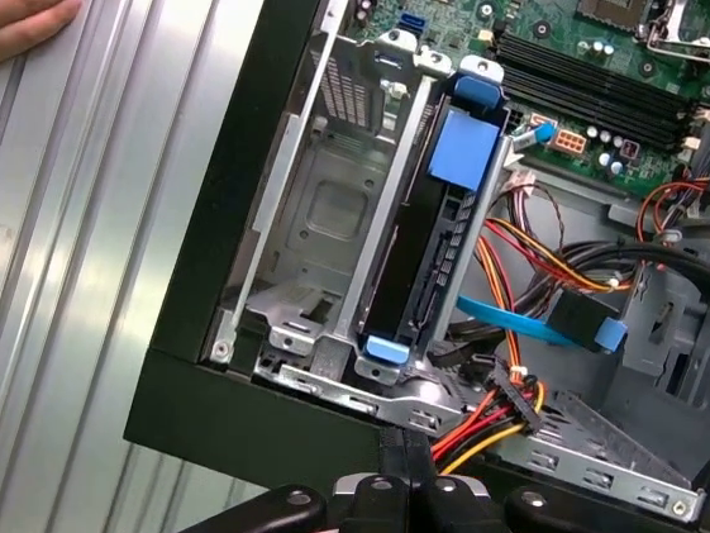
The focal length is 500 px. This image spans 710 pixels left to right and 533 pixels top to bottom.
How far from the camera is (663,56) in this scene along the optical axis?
32.3 cm

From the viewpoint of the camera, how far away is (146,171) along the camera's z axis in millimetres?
355

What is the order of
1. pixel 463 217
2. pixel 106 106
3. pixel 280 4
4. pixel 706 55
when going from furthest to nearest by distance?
pixel 106 106 > pixel 706 55 > pixel 463 217 > pixel 280 4

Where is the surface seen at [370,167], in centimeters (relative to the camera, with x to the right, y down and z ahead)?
(1.1, -6.8, 34.5)

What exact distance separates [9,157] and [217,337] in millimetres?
274

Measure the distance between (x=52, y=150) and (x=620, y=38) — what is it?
0.40 m

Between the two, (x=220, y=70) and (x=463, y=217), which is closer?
(x=463, y=217)

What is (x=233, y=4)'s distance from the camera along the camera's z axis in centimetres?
34.6

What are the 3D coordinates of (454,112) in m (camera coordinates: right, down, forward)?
(0.039, -0.059, 0.191)

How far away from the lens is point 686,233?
306mm

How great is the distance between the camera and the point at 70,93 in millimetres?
352

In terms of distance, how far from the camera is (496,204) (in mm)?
344

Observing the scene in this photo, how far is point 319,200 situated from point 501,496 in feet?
0.74

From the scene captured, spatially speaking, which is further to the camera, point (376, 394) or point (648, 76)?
point (648, 76)

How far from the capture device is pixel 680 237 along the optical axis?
0.967 feet

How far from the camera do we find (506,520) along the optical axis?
10.8 cm

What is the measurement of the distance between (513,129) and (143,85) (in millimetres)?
256
